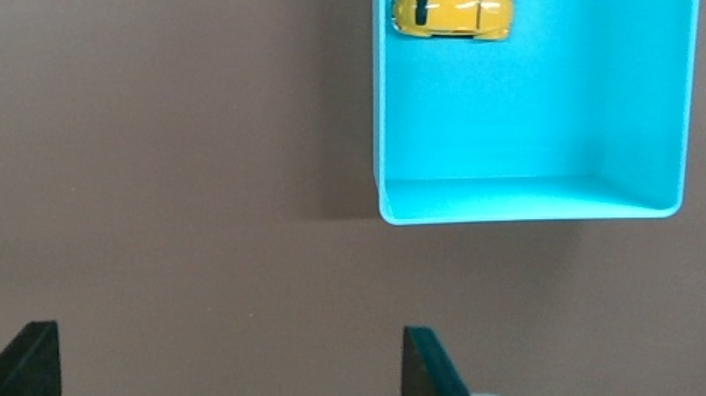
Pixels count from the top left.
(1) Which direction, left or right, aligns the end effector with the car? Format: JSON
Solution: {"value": "right"}
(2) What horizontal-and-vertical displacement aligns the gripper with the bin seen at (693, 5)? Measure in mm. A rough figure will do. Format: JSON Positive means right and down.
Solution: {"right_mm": 312, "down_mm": -116}
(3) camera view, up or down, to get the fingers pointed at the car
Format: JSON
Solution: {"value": "up"}
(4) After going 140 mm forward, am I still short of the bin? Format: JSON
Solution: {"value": true}
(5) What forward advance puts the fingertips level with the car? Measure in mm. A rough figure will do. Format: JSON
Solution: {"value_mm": 359}
